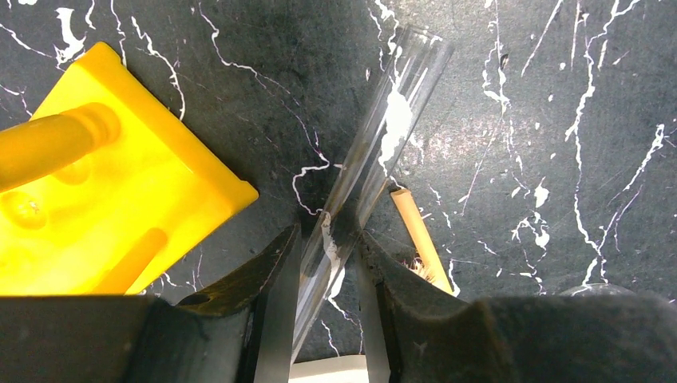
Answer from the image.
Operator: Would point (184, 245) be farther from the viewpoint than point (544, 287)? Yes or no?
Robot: No.
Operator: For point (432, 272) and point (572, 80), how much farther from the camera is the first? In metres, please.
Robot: 0.033 m more distance.
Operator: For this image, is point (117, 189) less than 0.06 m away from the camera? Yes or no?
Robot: No.
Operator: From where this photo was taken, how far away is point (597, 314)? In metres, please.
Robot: Estimated at 0.033 m.
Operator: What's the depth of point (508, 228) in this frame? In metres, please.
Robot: I'd say 0.150 m.
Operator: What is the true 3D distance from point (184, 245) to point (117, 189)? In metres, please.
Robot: Around 0.033 m.
